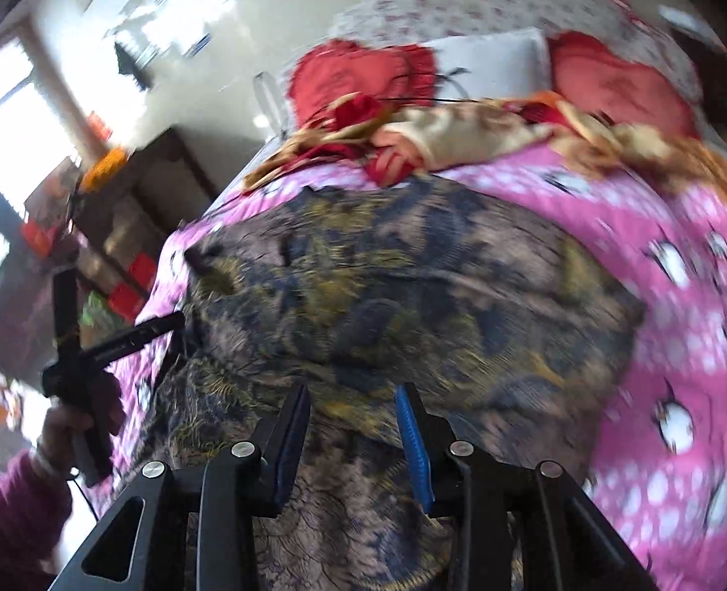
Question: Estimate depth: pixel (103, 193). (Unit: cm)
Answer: 104.0

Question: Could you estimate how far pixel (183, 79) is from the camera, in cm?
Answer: 108.0

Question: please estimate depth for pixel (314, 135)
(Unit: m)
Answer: 0.382

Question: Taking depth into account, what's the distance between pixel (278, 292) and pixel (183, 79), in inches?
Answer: 63.6

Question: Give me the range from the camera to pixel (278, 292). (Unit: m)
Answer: 0.290

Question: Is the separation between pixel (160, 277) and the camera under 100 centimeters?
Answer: Yes.

